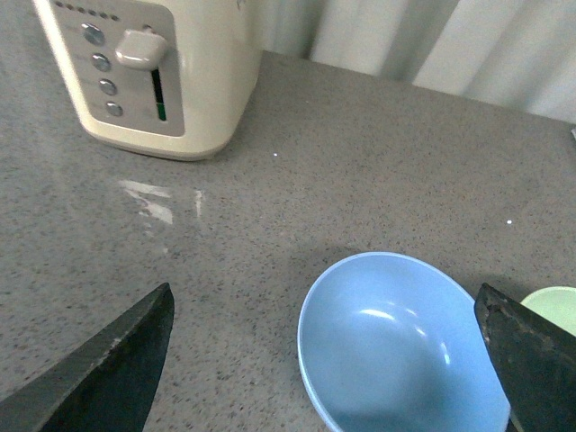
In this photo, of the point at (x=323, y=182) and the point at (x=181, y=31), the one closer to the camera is the point at (x=181, y=31).
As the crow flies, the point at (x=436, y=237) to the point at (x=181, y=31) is 28.4 cm.
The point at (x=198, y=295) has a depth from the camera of 27.7 cm.
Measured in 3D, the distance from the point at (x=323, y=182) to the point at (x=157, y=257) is 17.9 cm.
